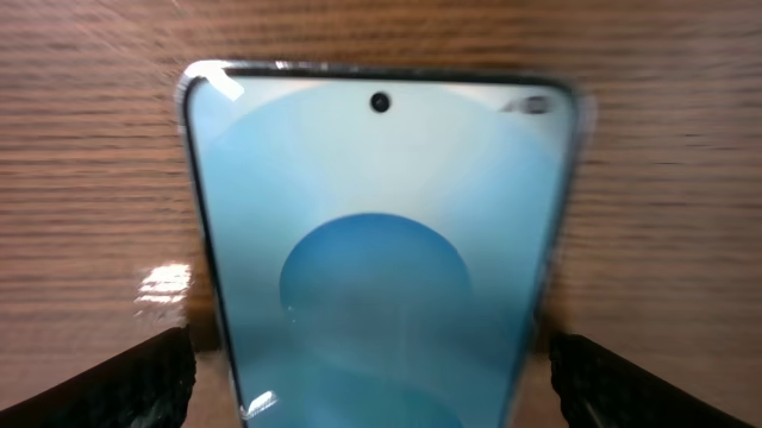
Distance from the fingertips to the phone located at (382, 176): 2 inches.
